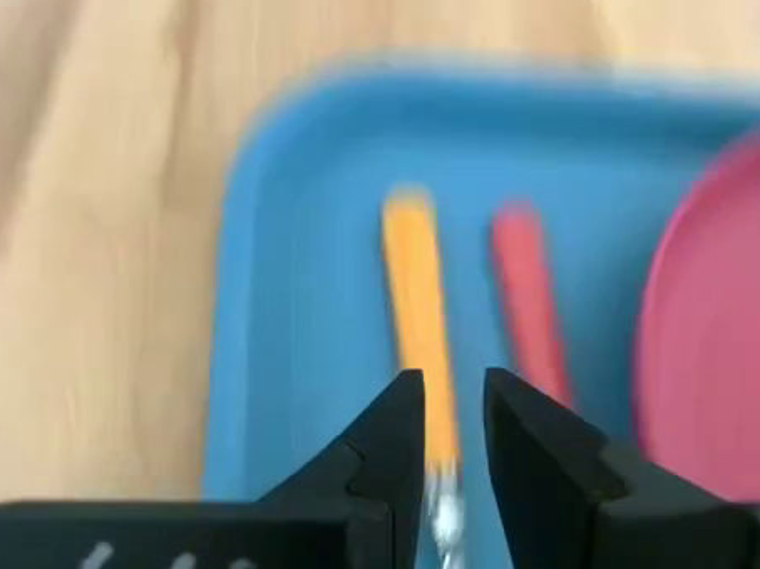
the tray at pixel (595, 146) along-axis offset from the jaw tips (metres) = 0.126
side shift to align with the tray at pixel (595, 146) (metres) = 0.067 to the right
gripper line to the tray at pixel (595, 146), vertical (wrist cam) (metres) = 0.037 up
